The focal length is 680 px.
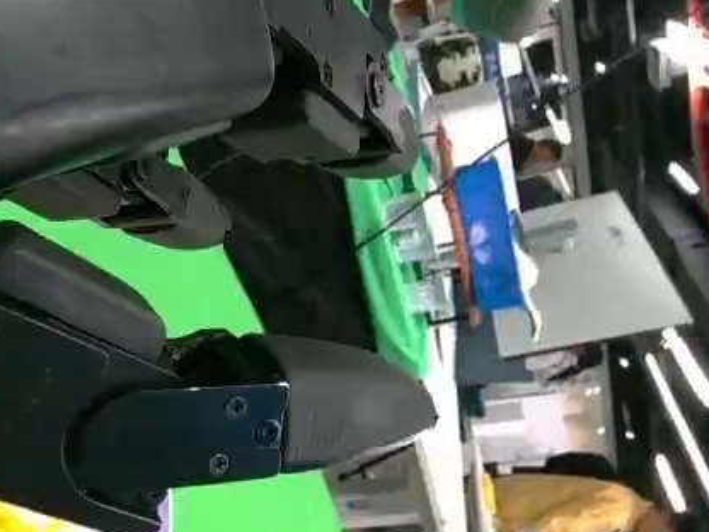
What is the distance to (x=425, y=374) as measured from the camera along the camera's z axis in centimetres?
108.2

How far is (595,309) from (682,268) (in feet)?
17.40

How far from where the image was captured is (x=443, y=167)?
1195 millimetres

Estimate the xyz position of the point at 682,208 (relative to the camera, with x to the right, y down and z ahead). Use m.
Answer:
(2.957, -0.517, 6.396)

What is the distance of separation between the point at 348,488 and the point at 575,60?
569.6cm

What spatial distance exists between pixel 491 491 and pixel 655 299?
5.582 feet

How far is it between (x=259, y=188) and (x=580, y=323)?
76.2cm

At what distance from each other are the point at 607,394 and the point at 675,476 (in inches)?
35.39

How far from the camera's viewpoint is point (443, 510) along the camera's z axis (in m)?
1.27

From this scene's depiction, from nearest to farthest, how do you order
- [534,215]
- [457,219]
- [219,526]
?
[219,526], [457,219], [534,215]

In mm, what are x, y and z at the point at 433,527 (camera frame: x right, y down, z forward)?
(150, 504, 1292)

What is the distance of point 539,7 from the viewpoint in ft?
4.78

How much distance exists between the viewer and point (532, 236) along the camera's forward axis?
1639 mm

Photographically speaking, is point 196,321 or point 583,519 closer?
point 196,321

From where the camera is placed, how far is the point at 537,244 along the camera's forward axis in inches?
63.62

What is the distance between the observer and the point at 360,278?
1.00 m

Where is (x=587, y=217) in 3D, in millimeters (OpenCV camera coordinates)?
(553, -116, 1675)

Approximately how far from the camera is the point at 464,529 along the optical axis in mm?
1541

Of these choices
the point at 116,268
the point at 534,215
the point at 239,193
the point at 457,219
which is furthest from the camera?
the point at 534,215

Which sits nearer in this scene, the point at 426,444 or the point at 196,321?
the point at 196,321

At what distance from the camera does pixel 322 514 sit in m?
0.71

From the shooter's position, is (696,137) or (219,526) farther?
(696,137)

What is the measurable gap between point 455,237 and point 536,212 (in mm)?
723
